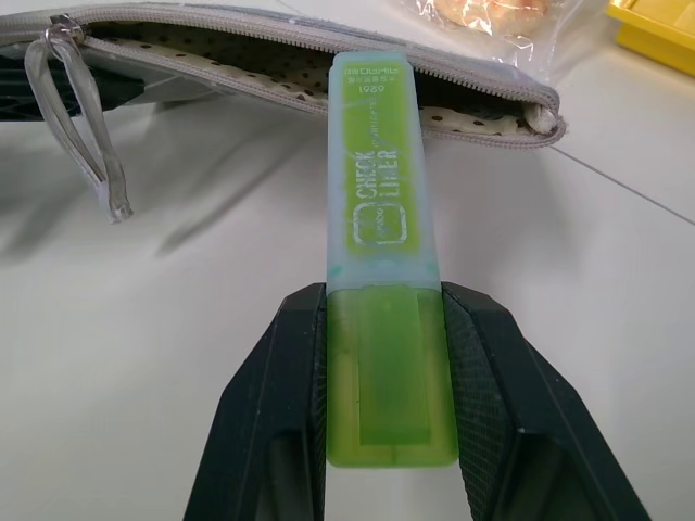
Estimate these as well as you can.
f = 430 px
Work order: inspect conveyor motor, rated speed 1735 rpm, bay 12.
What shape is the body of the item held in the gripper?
Long, flat and roughly rectangular
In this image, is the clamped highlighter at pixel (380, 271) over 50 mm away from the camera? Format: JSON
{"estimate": true}
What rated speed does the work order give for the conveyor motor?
1735 rpm
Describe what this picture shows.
A black gripper holds a green highlighter with a clear body over a white table, with an open zippered pouch lying behind it.
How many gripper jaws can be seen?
Two gripper jaws can be seen.
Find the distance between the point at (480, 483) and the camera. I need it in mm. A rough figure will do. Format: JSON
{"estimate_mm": 66}
